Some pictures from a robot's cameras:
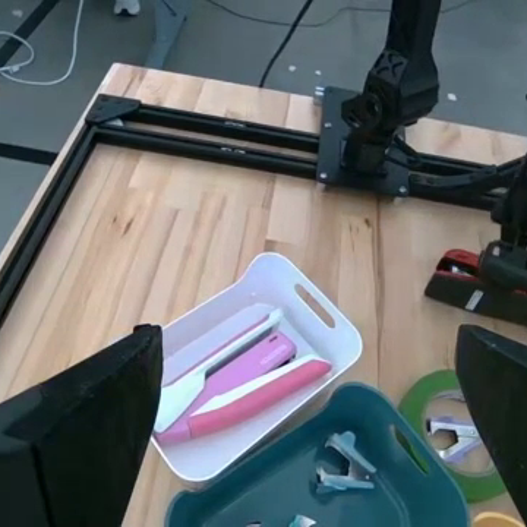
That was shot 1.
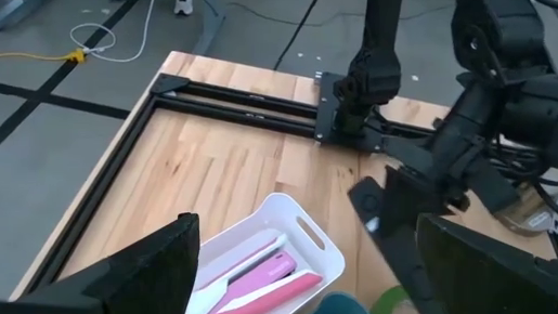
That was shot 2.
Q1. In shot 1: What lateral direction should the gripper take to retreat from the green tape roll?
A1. left

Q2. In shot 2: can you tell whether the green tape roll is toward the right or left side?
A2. right

